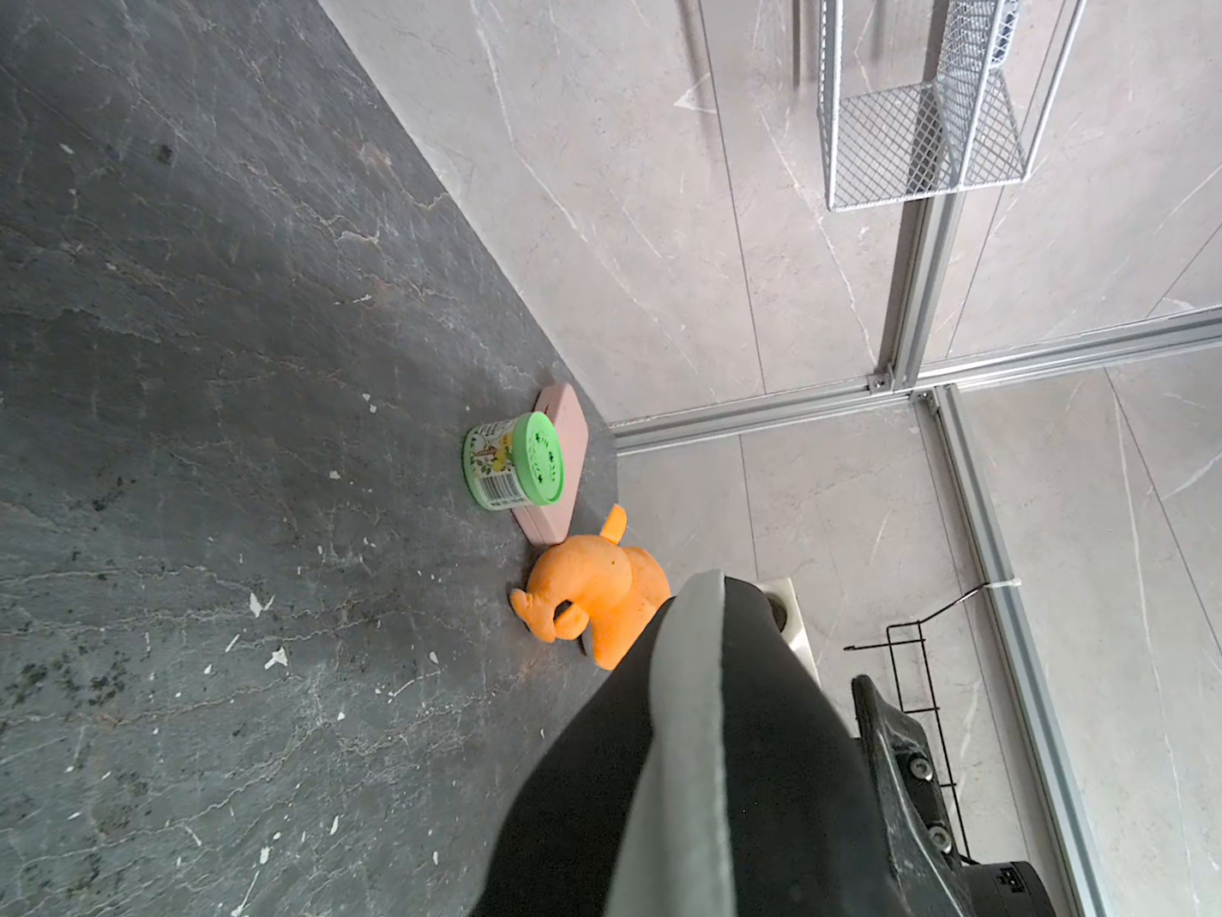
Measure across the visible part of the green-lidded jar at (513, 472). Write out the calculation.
Actual span ~ 6.1 cm
Endpoints: (507, 420), (518, 506)
Span in pixels = sqrt((518 - 507)**2 + (506 - 420)**2) = 87 px
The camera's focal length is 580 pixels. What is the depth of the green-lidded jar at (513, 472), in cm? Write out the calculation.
Distance = focal length * actual span / span in pixels = 580 * 6.1 / 87 = 40.7 cm
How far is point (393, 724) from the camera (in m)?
0.32
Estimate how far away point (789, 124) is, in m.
0.47
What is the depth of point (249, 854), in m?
0.23
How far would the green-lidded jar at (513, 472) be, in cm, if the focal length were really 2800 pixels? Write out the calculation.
Distance = focal length * actual span / span in pixels = 2800 * 6.1 / 87 = 196.3 cm
